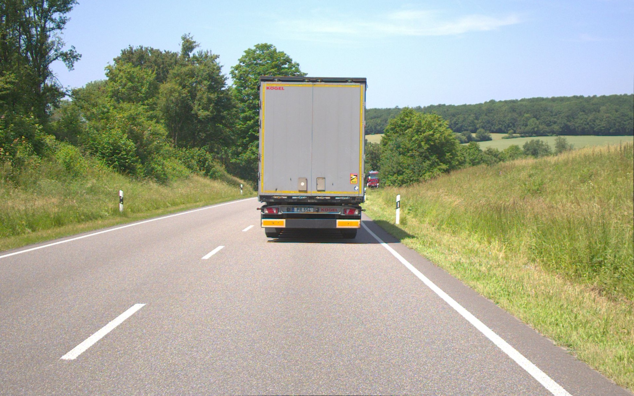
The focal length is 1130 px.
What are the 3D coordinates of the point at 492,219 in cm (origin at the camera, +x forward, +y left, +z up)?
(2788, -438, -62)

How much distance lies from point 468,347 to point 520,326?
1.73m

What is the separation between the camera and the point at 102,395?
310 inches

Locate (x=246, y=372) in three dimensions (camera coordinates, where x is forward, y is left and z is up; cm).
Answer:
(887, 54, -139)

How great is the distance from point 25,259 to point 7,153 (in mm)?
26408

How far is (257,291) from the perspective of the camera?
50.0ft

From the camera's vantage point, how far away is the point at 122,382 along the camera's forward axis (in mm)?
8505

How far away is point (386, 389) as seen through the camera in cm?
825

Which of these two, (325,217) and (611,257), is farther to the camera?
(325,217)

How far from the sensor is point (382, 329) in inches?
455

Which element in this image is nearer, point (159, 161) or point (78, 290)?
point (78, 290)

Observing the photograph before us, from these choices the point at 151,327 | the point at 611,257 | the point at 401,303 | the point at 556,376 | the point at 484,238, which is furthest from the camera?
the point at 484,238

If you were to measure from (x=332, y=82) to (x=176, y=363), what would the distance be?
56.8ft

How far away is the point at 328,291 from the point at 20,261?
23.1 feet

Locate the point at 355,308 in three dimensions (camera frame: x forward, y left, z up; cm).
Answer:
(1348, -48, -135)

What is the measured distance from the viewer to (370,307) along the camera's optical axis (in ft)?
44.4

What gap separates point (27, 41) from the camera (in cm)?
6592

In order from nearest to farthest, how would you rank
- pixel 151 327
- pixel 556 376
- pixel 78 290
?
pixel 556 376 < pixel 151 327 < pixel 78 290

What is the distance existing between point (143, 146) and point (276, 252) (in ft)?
149

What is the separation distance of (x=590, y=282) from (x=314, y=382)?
30.9ft

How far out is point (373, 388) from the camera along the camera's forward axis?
8227 mm

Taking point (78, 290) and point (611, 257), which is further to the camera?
point (611, 257)

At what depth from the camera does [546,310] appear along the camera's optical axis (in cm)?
1289
